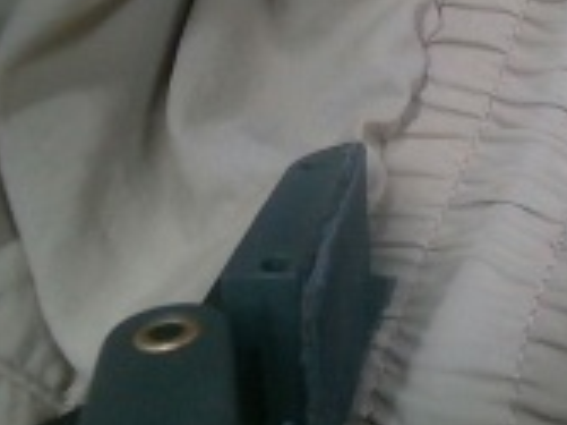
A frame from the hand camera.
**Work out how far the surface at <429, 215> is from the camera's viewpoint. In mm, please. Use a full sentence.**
The surface at <429, 215> appears at a camera distance of 105 mm.

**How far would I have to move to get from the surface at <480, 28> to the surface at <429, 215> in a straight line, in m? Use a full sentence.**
The distance from the surface at <480, 28> to the surface at <429, 215> is 0.041 m.

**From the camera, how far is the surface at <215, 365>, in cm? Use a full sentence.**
The distance from the camera to the surface at <215, 365> is 6.6 cm.

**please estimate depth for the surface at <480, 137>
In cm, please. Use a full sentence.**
From the lens, the surface at <480, 137> is about 11.0 cm away.

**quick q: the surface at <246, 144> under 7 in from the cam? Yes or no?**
yes

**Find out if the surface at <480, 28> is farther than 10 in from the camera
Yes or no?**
no

